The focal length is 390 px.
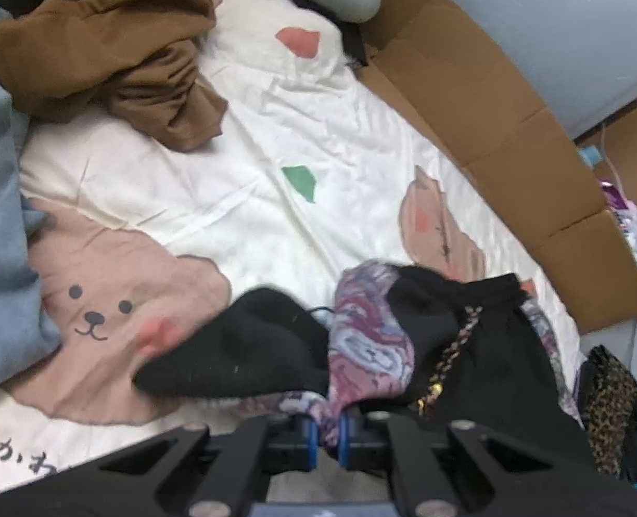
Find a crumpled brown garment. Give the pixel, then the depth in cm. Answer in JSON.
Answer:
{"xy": [119, 45], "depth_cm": 27.0}

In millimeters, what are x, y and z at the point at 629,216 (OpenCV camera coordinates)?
(571, -101, 543)

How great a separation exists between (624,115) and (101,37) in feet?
3.112

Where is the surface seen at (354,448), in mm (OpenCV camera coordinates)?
(9, 49, 92)

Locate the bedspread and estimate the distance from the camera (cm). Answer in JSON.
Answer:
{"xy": [244, 191], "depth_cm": 36.1}

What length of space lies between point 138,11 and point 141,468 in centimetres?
38.7

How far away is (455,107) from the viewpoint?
0.620 metres

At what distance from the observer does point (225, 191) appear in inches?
13.77

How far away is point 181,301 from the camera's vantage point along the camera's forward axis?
28.2cm

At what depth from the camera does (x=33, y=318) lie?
20.1cm

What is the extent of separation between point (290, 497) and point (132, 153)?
32.3cm

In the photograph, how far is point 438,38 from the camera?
22.67 inches

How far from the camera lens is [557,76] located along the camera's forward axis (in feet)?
1.888

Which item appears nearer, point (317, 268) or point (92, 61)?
point (92, 61)

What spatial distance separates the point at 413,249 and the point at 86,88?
39.3cm

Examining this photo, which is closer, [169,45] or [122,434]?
[122,434]

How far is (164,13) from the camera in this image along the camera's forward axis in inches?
12.38

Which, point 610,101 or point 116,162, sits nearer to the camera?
point 116,162

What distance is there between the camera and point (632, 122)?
62.0 centimetres
